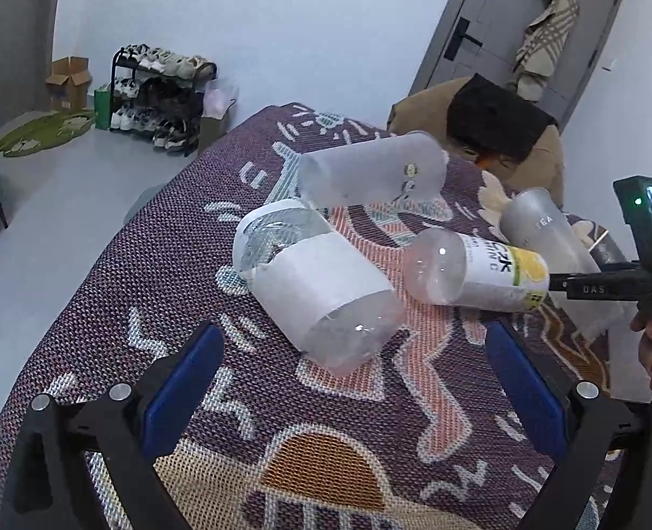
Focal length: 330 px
What's the 3D distance pixel (513, 449) to the woven counter cloth at (331, 486)? Answer in cm. Digits only. 13.7
Work out how far the woven counter cloth at (331, 486) is from the camera's viewpoint. Answer in cm. Digits only. 14.8
Tell me the distance from the camera to pixel (590, 30). Answer in cm. Digits only. 96.0
Give me the depth of pixel (592, 28). Answer in cm. Digits only. 94.9
Find the depth of pixel (513, 449). Answer in cm. Digits only. 18.4
